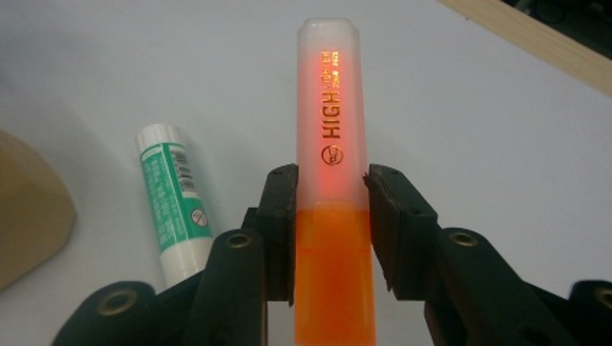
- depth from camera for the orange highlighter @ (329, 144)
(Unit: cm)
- 8.8 cm
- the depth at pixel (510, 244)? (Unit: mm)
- 182 mm
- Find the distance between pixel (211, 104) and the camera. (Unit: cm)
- 20.9 cm
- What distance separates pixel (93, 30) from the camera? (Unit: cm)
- 23.0 cm
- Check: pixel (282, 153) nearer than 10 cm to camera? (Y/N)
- N
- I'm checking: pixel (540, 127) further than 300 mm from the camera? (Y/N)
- N
